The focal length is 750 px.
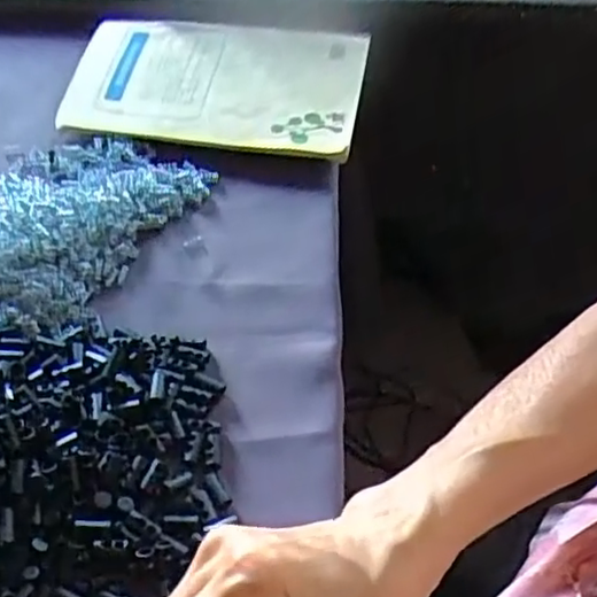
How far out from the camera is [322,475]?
1.303 feet

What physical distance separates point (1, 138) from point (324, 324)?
279 millimetres

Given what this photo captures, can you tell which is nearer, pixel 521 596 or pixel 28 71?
pixel 521 596

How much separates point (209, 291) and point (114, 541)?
174mm

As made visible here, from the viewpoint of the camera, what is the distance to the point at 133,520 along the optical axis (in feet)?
1.182

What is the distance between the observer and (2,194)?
1.633 feet

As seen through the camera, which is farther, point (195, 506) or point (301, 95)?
point (301, 95)

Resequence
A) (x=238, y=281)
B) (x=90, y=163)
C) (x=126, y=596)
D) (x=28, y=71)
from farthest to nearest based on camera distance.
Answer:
(x=28, y=71), (x=90, y=163), (x=238, y=281), (x=126, y=596)

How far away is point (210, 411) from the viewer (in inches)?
16.30

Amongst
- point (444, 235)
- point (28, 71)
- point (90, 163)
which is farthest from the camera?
point (444, 235)

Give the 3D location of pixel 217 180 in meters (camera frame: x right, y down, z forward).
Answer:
(-0.057, -0.078, 0.530)

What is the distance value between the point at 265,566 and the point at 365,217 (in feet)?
2.066

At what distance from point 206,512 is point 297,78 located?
1.134 feet

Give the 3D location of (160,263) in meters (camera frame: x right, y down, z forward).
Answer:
(-0.090, -0.021, 0.488)

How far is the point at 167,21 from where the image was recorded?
64.5cm

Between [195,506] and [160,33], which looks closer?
[195,506]

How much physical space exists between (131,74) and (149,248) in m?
0.161

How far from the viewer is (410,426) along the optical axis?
3.503 ft

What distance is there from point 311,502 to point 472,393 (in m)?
0.734

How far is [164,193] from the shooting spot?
51.5 centimetres

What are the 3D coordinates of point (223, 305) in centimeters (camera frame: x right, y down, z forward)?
(-4.6, 0.6, 46.1)

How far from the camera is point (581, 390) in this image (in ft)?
1.123

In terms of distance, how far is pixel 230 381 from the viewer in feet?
1.417
